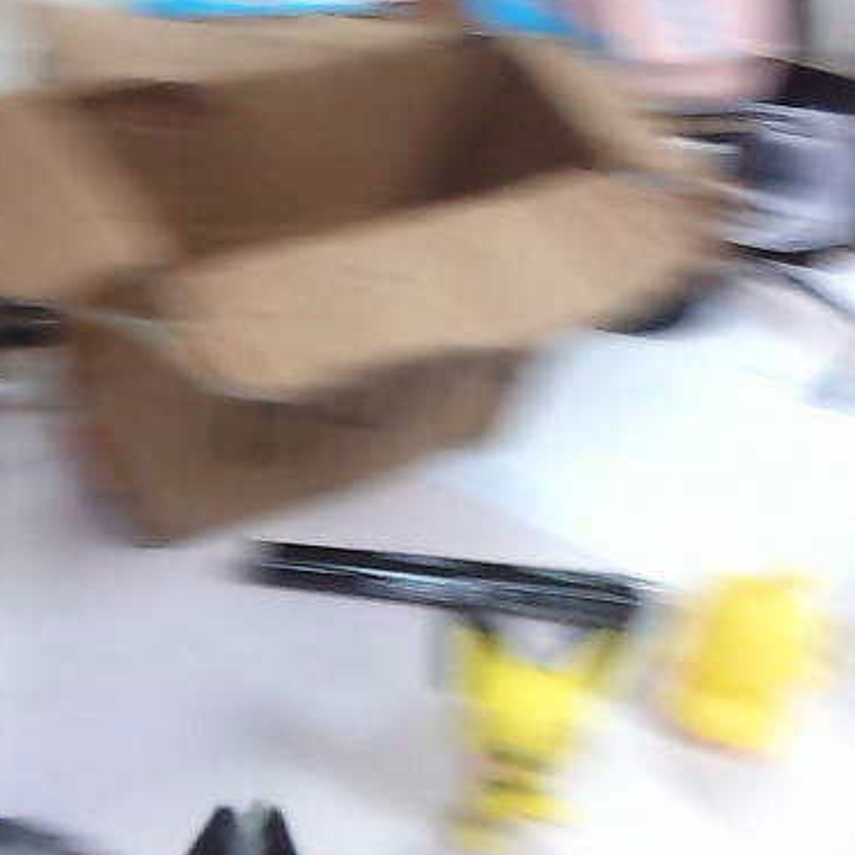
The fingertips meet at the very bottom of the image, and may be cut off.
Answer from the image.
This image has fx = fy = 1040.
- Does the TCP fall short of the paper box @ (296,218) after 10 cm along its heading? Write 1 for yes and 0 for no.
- 1
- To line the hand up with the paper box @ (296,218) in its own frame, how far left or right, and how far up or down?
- left 1.8 cm, down 5.5 cm
